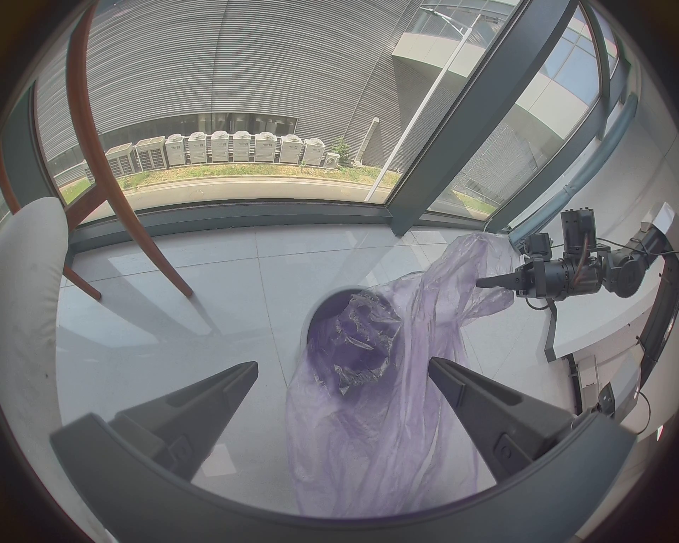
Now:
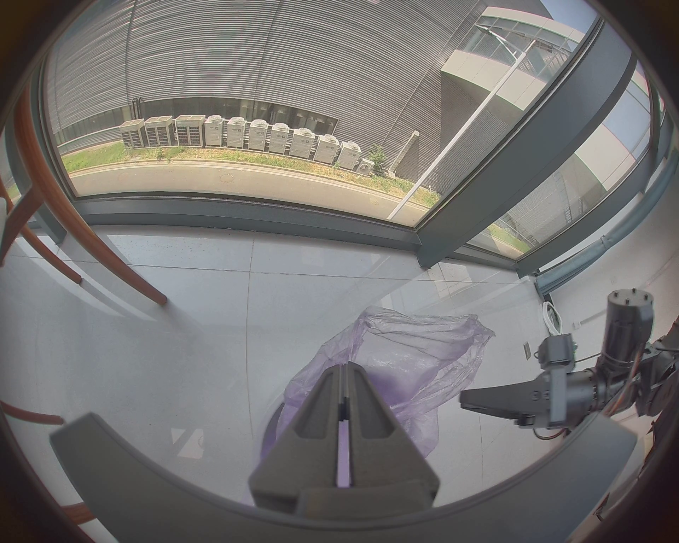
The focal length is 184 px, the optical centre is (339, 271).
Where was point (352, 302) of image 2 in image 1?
[345, 270]
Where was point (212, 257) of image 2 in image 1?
[223, 252]
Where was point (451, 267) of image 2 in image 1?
[424, 233]
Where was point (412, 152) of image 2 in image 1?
[375, 138]
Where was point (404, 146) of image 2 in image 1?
[366, 134]
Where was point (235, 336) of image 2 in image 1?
[257, 311]
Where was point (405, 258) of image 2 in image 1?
[380, 230]
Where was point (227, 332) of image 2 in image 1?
[250, 309]
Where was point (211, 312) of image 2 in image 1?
[233, 296]
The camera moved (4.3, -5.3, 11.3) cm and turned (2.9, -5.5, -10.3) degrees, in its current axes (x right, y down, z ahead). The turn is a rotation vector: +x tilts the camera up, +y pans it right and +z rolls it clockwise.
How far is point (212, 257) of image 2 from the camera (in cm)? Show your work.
Match in image 1: (223, 252)
Lens distortion: too large to triangulate
Estimated depth ≈ 43.0 cm
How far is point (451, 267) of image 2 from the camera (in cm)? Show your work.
Match in image 1: (424, 233)
Lens distortion: too large to triangulate
Estimated depth ≈ 82.6 cm
